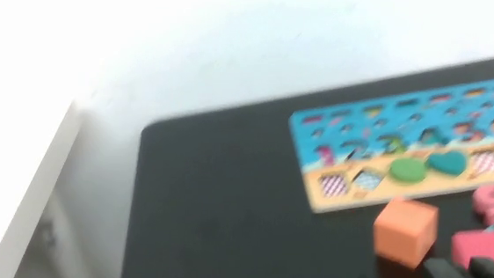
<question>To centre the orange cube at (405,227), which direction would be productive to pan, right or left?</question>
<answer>right</answer>
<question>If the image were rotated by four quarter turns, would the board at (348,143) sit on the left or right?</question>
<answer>right</answer>
